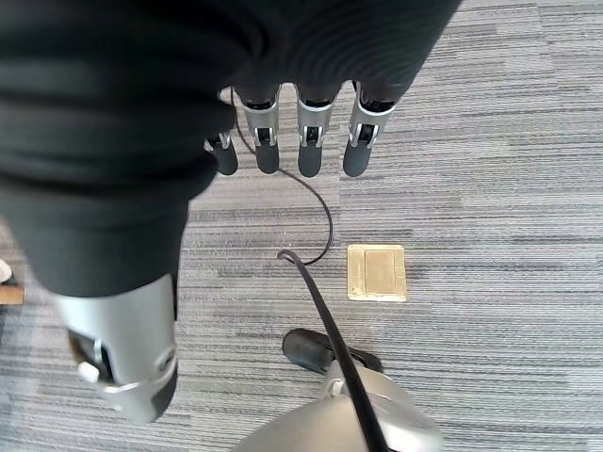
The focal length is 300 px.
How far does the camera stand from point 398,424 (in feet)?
0.74

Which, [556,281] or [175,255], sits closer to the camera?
[175,255]

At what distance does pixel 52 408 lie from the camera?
0.61 metres

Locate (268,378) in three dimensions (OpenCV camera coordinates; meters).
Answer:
(-0.035, 0.261, 0.565)

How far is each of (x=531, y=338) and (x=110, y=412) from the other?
811 millimetres

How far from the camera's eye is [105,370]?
0.07 metres

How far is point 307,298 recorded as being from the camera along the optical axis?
58.1 cm

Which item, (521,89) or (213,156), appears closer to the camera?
(213,156)

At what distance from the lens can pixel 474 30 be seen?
64.8cm

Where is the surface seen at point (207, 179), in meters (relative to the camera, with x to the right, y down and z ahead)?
(-0.019, -0.014, 0.069)

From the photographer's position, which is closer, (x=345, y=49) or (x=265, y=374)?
(x=345, y=49)

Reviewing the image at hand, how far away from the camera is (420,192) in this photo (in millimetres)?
597

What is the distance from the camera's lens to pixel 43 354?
0.64 metres

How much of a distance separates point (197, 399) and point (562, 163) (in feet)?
2.76

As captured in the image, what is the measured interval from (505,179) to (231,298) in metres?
0.59

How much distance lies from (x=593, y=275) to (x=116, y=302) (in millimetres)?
757

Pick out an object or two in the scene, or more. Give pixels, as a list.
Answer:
- brass floor plate (377, 271)

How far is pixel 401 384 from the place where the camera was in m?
0.54
